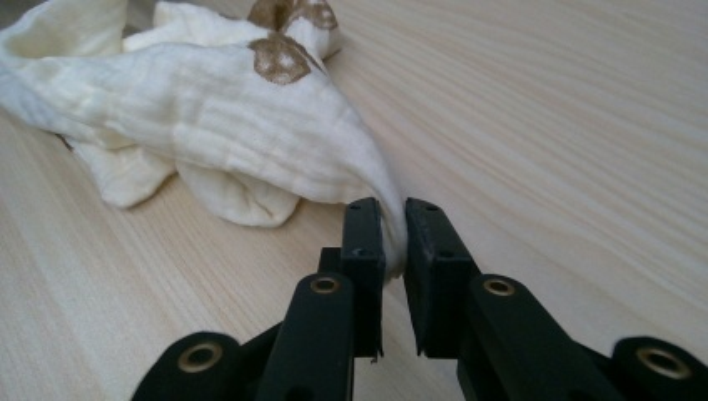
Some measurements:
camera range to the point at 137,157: 153 millimetres
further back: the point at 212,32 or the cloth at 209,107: The point at 212,32
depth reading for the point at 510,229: 147 millimetres
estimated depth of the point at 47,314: 131 millimetres
